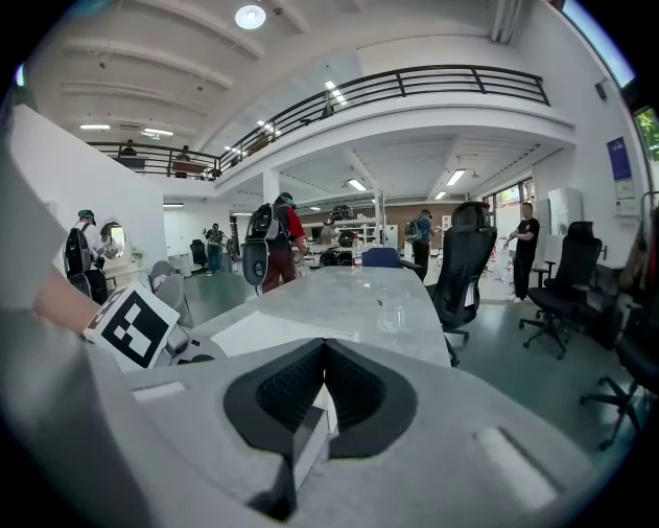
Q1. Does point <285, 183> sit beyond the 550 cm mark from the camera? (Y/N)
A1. N

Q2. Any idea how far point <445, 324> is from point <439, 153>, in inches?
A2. 130.1 in

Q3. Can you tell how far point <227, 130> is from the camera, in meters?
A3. 3.226 m

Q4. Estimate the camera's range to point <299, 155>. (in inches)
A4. 93.3 in

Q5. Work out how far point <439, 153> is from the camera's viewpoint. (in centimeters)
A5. 237.8 cm

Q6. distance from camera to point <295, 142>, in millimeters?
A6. 2311 mm

